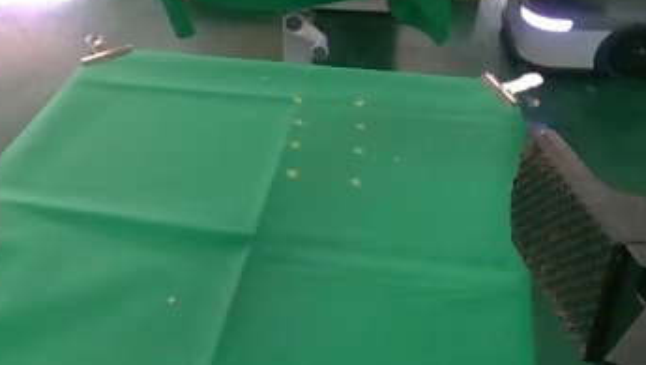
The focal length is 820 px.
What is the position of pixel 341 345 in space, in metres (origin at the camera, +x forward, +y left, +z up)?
(0.747, -0.014, -0.144)

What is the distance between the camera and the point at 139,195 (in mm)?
896

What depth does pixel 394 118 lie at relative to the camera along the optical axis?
1.049 meters

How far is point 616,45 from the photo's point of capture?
2449 millimetres

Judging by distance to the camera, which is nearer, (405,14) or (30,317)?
(30,317)

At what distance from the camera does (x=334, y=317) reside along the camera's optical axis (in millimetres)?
773

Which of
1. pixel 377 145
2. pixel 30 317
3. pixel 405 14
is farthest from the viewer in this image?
pixel 405 14

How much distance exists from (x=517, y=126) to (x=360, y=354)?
434 mm

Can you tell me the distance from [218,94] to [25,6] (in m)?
2.135

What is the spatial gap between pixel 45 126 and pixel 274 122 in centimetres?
29.0

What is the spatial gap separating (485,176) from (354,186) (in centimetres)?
15.0

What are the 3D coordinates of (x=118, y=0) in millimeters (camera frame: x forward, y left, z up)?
(2975, 772, 686)

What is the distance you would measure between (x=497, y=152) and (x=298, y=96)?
26.0 cm

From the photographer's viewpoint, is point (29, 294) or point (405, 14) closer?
point (29, 294)

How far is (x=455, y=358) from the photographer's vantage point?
749 millimetres

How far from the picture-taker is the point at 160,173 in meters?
0.932

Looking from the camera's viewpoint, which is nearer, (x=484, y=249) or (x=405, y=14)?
(x=484, y=249)

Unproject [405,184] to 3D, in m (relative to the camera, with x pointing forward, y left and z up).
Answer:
(0.942, -0.089, -0.001)

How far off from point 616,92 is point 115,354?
6.743 ft

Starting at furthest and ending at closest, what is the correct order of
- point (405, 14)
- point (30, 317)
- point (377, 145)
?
point (405, 14) > point (377, 145) > point (30, 317)

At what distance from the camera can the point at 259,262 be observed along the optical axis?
823 mm

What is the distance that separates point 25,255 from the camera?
806 millimetres

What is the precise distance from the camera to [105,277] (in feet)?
2.592
